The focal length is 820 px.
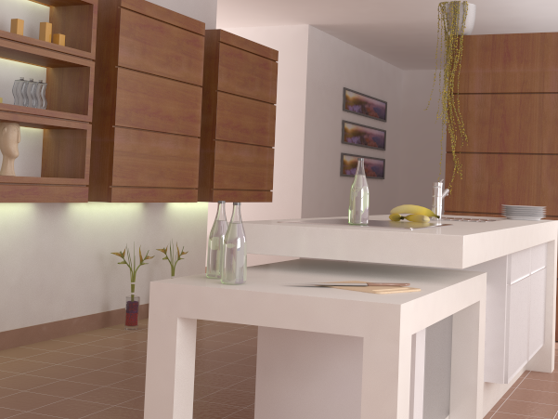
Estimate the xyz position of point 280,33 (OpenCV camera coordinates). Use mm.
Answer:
(17, -1716, 7982)

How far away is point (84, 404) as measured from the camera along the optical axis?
3.52m

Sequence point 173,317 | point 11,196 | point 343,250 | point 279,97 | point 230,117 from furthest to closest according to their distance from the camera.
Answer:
1. point 279,97
2. point 230,117
3. point 11,196
4. point 343,250
5. point 173,317

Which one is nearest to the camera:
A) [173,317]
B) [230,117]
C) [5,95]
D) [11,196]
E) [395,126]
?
[173,317]

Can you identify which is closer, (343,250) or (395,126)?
(343,250)

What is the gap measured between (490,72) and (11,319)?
3306 millimetres

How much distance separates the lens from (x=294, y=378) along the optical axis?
8.83ft

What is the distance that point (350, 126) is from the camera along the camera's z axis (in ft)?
29.3

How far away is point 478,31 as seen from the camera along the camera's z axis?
7738mm

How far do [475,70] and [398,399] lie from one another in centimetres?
379

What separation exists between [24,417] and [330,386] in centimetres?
135

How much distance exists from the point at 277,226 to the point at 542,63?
10.5 ft

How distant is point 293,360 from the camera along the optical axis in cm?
269

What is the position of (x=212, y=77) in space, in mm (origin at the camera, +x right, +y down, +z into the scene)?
(-462, -915, 5714)

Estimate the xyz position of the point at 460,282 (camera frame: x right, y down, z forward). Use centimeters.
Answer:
(58, 23, 259)

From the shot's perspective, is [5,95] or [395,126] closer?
[5,95]

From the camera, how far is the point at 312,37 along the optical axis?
7936 mm

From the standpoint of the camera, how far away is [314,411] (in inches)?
105

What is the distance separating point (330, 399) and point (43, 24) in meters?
2.67

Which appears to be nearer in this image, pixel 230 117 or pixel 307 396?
pixel 307 396

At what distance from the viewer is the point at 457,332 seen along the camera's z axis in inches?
113

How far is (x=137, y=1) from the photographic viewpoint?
4832mm

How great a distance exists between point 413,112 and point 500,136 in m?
5.19
